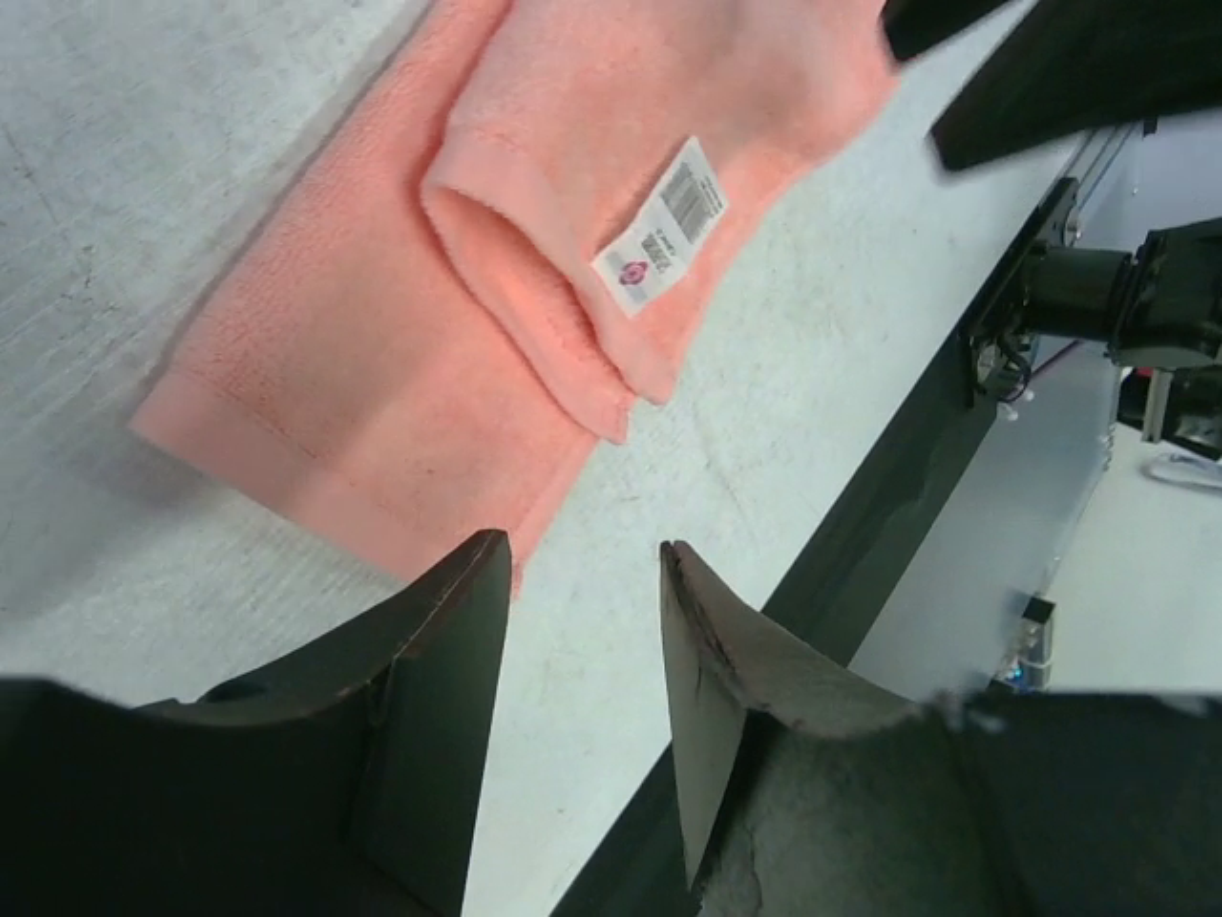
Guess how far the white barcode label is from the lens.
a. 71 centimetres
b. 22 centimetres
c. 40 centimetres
b.
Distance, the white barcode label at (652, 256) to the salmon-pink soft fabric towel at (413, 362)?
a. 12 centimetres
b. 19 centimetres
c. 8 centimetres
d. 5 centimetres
c.
